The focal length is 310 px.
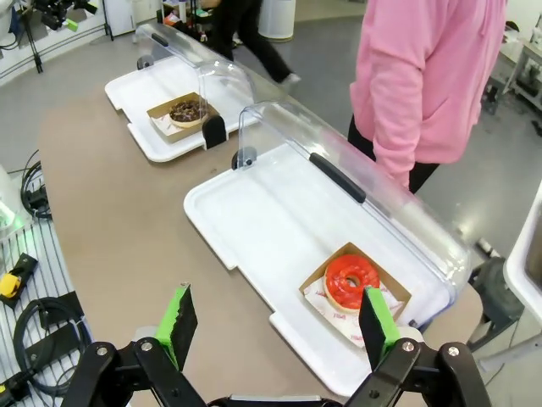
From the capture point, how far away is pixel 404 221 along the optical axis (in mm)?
345

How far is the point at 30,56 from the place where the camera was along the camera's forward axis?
255.3 cm

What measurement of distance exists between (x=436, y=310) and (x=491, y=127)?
3.194 meters

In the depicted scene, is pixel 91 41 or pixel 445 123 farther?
pixel 91 41

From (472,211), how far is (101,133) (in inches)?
89.29

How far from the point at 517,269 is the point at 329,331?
1.689ft

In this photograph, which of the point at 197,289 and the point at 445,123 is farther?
the point at 445,123

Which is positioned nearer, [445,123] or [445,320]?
[445,320]

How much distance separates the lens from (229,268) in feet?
1.574

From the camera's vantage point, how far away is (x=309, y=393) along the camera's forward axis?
0.391 m

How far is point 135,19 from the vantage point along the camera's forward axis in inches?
118.79

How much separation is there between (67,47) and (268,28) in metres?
2.530

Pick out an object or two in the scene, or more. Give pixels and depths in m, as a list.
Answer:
- pink hoodie [428,76]: 0.492 m
- red glazed donut [351,281]: 0.477 m
- chocolate sprinkled donut [187,111]: 0.712 m

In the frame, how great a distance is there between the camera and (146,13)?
3039 millimetres

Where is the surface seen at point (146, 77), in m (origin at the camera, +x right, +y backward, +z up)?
(-0.396, -0.856, 0.418)

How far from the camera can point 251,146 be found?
1.889 ft

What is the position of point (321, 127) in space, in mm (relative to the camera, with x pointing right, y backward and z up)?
(75, -446, 123)

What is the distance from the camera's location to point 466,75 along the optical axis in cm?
45.7
